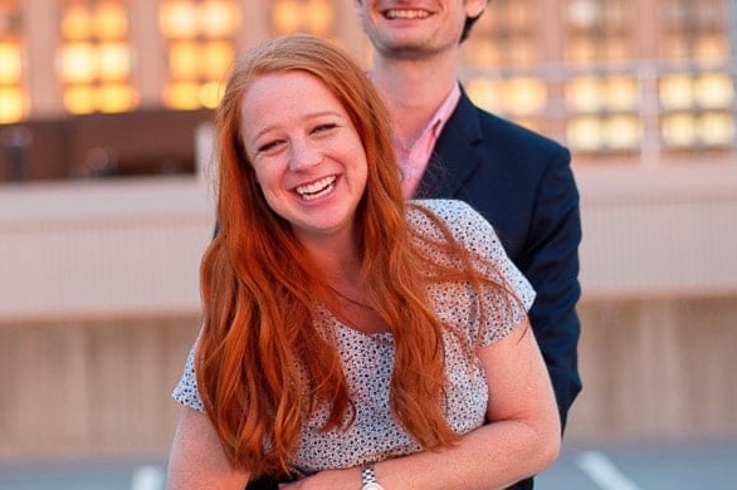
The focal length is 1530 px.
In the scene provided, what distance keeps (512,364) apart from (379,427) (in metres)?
0.22

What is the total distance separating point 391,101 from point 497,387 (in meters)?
0.84

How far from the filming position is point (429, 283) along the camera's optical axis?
2.26 m

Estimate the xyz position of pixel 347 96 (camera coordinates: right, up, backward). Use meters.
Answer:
(-0.03, 0.22, -2.24)

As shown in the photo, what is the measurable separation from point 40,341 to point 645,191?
6126 millimetres

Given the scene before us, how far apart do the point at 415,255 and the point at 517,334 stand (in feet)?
0.69

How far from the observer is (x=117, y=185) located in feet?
60.8

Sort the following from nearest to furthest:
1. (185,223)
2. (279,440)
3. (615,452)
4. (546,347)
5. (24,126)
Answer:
(279,440) → (546,347) → (615,452) → (185,223) → (24,126)

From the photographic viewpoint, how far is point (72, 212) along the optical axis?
13640 mm

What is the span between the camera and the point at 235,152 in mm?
2299

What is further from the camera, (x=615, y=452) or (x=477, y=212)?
(x=615, y=452)

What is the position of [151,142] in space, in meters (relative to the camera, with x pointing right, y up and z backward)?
(-4.24, 2.00, -29.72)

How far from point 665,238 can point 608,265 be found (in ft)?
1.90

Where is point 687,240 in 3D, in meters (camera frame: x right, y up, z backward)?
(2.79, 0.04, -13.57)

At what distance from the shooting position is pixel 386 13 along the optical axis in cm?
295

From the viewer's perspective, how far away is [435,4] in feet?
9.75

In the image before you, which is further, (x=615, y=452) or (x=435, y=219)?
(x=615, y=452)

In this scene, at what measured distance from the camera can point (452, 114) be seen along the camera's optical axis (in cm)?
286

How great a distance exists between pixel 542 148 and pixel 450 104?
202mm

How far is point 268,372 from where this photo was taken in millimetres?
2199

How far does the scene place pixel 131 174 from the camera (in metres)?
28.7

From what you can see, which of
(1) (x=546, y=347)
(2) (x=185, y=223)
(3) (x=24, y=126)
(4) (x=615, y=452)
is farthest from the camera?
(3) (x=24, y=126)

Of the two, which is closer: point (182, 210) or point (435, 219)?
point (435, 219)
